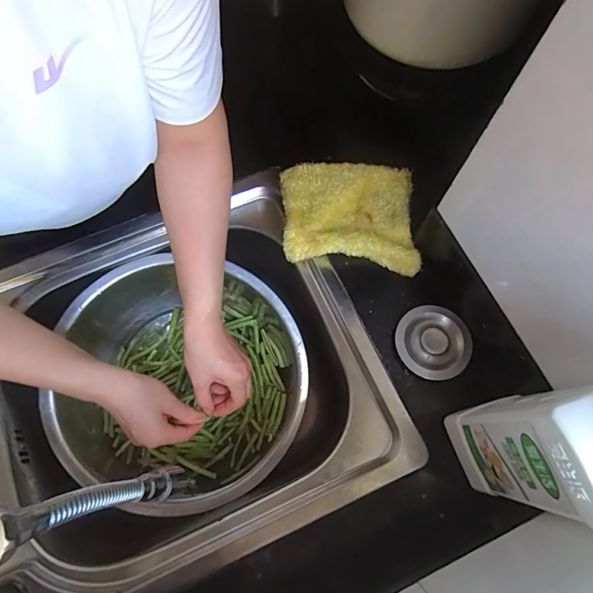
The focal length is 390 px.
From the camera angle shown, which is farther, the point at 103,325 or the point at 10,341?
the point at 103,325

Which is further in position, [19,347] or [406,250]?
[406,250]

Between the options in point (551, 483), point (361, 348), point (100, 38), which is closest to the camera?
point (100, 38)

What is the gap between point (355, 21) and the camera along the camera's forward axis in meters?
0.469

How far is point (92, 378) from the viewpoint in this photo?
0.384 meters

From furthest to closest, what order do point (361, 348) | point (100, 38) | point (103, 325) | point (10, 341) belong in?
1. point (103, 325)
2. point (361, 348)
3. point (10, 341)
4. point (100, 38)

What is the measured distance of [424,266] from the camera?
1.531ft

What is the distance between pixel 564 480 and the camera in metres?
0.237

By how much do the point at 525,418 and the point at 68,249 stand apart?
51.1 centimetres

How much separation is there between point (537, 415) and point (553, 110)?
200 mm

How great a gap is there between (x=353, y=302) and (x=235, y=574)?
0.308 m

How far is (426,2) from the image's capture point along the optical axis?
15.16 inches

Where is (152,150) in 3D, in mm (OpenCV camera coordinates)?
(-136, -138, 363)

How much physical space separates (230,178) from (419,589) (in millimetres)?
405

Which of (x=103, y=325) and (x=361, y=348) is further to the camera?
(x=103, y=325)

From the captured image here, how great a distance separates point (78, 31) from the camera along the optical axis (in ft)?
0.734

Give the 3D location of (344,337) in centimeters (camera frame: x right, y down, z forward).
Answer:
(5.8, 4.9, 46.3)

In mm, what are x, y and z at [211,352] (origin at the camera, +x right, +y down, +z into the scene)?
(-93, 62, 424)

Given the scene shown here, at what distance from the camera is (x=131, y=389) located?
1.313 ft

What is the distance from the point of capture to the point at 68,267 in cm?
48.2

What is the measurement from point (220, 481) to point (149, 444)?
0.158 meters

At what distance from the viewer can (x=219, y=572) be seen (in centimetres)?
38.2

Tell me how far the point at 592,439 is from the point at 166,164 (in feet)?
1.356
